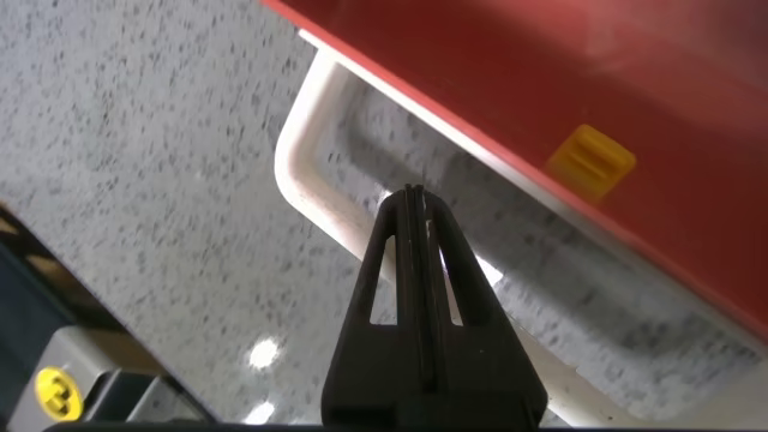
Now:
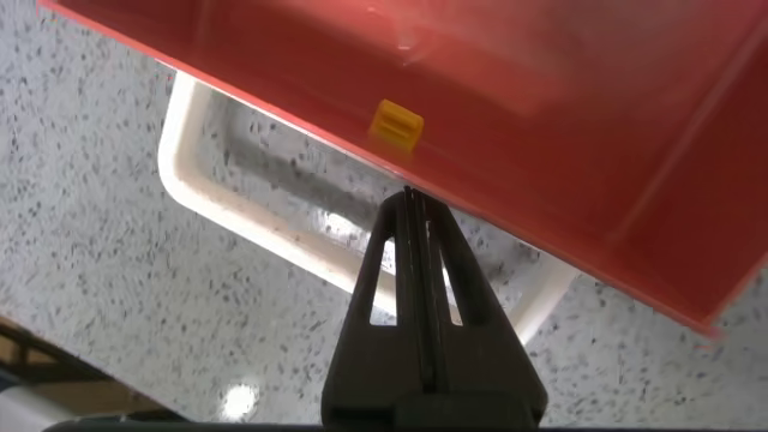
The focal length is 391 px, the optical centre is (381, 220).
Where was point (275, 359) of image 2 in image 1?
[302, 387]
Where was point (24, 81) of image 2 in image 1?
[124, 61]
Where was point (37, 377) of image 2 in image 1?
[93, 322]
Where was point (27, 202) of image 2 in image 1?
[106, 174]
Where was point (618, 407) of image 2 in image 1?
out of view
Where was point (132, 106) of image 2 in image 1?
[217, 107]
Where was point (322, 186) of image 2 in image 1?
hidden
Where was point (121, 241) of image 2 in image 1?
[182, 234]
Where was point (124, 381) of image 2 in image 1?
[160, 360]
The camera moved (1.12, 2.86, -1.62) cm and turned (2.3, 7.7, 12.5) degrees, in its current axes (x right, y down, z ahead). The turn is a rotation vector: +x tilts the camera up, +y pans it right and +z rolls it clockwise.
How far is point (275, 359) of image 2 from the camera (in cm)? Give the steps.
Match in image 1: (302, 387)
Lens distortion: small
With the camera's turn undone = (302, 387) rotated by (-2.3, -7.7, -12.5) degrees = (286, 431)
Shift in y = 431 − 359 = 72 px
Pixels from centre = 431 − 220 = 211 px
Depth = (focal length × move down − pixels from centre × move ahead) / shift = (391 × 2.86 − 211 × (-1.62)) / 72 = (1118.26 − (-341.82)) / 72 = 1460.08 / 72 = 20.3 cm
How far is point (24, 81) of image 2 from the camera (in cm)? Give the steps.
Match in image 1: (124, 61)
Lens distortion: small
With the camera's turn undone = (124, 61) rotated by (-2.3, -7.7, -12.5) degrees = (15, 133)
Shift in y = 133 − 81 = 52 px
Pixels from centre = 133 − 220 = -87 px
Depth = (focal length × move down − pixels from centre × move ahead) / shift = (391 × 2.86 − (-87) × (-1.62)) / 52 = (1118.26 − 140.94) / 52 = 977.32 / 52 = 18.8 cm
